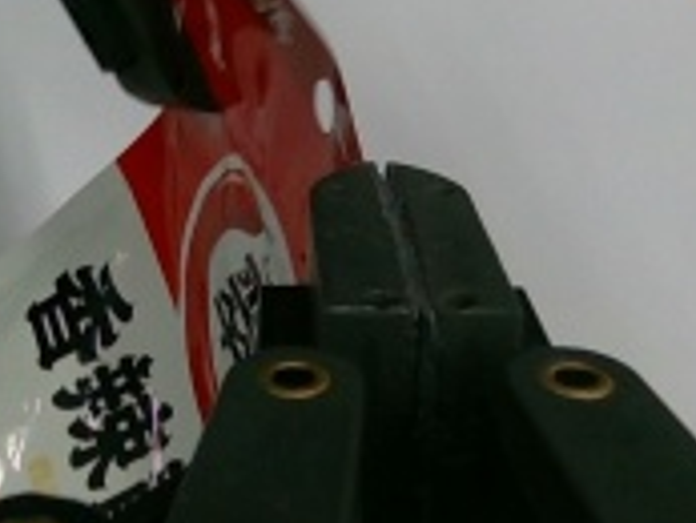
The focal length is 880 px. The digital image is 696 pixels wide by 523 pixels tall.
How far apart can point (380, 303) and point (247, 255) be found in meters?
0.095

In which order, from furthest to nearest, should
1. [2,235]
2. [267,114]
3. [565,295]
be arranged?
1. [565,295]
2. [2,235]
3. [267,114]

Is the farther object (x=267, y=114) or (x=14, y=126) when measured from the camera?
(x=14, y=126)

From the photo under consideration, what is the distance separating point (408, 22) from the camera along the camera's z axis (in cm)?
39.4

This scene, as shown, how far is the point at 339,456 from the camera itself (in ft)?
0.210

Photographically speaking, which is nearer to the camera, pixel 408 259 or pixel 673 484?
pixel 673 484

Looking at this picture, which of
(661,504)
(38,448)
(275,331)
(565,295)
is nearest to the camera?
(661,504)

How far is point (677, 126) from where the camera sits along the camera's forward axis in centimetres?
41.3

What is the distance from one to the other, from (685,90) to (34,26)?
0.303 m

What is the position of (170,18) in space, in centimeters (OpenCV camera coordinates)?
(-3.7, -5.1, 17.9)

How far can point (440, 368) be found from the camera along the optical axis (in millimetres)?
80

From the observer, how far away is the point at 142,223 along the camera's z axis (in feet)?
0.698

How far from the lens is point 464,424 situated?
0.268ft

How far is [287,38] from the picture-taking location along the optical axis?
0.140m

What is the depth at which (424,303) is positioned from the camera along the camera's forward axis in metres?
0.082

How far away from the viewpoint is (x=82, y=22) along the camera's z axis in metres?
0.178

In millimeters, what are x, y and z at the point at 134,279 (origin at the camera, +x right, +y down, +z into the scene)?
(-52, 4, 212)

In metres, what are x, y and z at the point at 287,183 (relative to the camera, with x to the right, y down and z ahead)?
(-0.011, -0.014, 0.151)

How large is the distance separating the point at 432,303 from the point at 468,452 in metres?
0.014

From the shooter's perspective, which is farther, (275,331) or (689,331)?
(689,331)

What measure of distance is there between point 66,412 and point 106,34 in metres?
0.092

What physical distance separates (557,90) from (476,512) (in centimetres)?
34.4

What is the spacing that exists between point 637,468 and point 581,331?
292mm
